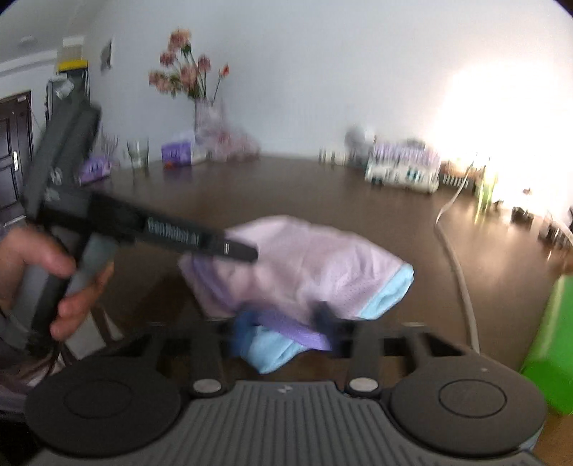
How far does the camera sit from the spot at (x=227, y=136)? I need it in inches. Looks like 38.4 in.
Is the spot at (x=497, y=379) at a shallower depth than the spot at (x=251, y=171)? Yes.
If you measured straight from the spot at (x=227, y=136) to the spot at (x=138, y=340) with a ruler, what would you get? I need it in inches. It comes to 40.5 in.
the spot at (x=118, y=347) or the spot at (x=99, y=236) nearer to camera The spot at (x=118, y=347).
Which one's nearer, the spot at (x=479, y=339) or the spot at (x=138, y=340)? Closer: the spot at (x=138, y=340)
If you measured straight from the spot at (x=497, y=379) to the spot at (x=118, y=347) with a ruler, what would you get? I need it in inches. approx 4.2 in
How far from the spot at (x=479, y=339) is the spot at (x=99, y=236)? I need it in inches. Close to 11.0 in.
